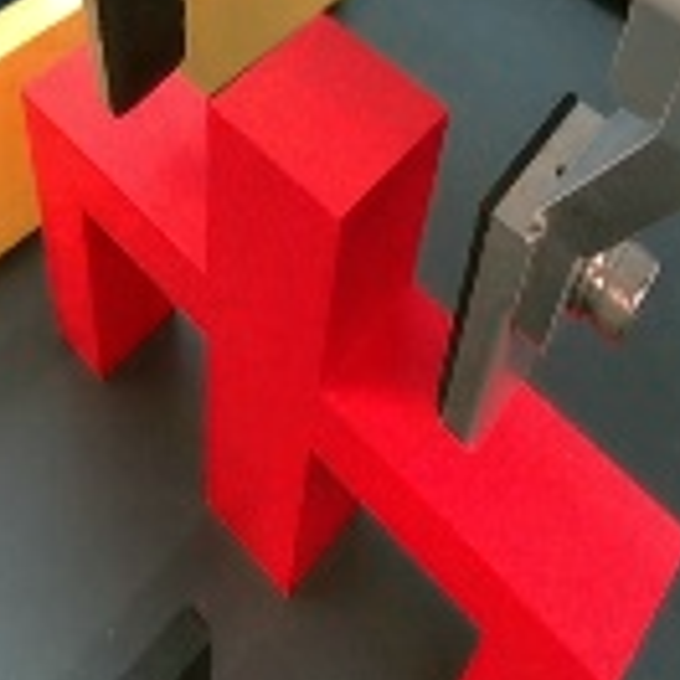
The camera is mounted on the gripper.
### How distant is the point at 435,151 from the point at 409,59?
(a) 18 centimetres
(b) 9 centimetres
a

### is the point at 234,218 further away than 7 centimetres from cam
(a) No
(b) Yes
b

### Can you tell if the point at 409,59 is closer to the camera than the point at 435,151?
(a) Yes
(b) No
b

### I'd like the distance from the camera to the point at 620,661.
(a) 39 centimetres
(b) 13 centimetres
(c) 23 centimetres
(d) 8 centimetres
b

